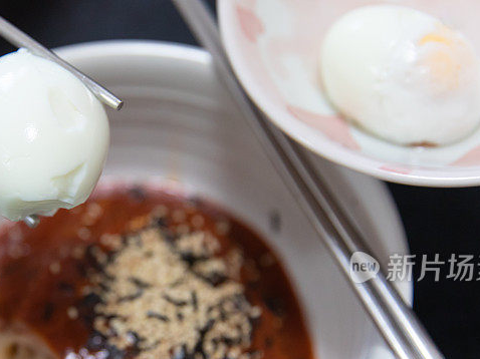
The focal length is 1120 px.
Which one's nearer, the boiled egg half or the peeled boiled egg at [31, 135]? The peeled boiled egg.
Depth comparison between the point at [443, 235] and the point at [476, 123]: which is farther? The point at [443, 235].
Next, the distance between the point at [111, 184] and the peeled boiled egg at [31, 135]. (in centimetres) 14.6 cm.
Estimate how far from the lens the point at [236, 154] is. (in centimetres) 43.7 cm.
